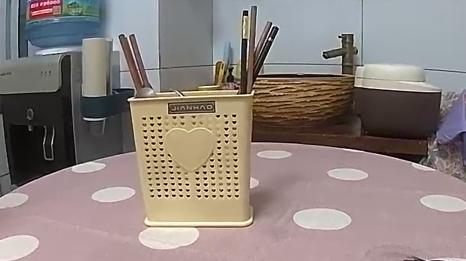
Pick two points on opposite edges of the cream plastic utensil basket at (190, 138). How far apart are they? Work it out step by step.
Physical span ≈ 13.2 cm
Edges: (138, 159), (251, 158)
Span in pixels = √((251 − 138)² + (159 − 158)²) = 113 px
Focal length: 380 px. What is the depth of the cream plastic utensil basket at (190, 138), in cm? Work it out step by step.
Depth = focal length × physical span ÷ span in pixels = 380 × 13.2 ÷ 113 = 44.4 cm
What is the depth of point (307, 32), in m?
1.386
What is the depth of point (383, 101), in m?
0.917
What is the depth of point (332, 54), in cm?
125.6
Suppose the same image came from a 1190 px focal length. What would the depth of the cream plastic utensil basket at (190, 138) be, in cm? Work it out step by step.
Depth = focal length × physical span ÷ span in pixels = 1190 × 13.2 ÷ 113 = 139.0 cm
